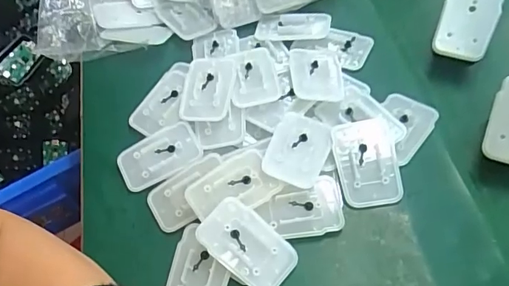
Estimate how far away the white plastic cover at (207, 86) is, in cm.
41.2
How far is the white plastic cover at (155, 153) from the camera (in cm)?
39.0
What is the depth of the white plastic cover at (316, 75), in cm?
41.3
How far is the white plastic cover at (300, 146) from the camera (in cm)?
36.4
